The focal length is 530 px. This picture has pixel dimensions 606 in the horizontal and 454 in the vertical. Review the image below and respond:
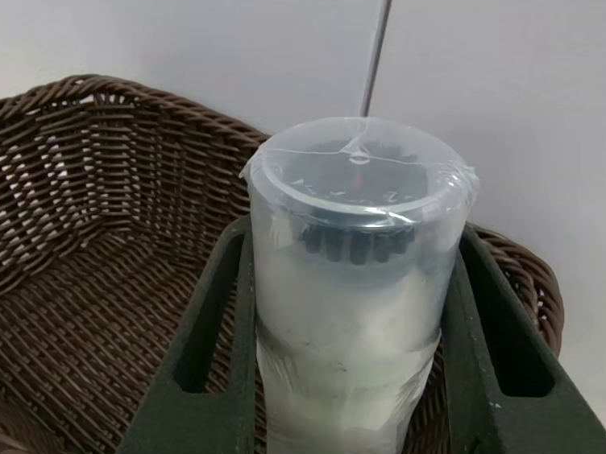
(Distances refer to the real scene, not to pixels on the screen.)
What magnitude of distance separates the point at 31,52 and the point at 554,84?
37.8 cm

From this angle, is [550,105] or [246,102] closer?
[550,105]

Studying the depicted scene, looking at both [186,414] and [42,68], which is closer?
[186,414]

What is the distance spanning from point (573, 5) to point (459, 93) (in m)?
0.052

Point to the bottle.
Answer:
(358,282)

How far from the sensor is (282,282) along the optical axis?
0.106 m

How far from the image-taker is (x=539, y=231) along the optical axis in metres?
0.232

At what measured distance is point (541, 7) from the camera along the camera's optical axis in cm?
20.3

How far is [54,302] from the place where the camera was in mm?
307

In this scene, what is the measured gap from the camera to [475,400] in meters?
0.087

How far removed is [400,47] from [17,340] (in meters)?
0.249

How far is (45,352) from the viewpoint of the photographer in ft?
0.905

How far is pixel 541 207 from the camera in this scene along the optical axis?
0.745 ft

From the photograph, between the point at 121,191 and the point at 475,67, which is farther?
the point at 121,191

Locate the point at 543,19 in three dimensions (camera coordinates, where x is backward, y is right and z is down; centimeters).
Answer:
(-20.4, 9.1, -7.8)

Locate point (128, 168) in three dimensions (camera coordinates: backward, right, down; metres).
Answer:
(-0.348, -0.115, -0.038)

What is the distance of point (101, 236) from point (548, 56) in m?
0.289

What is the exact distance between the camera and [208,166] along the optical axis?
316mm
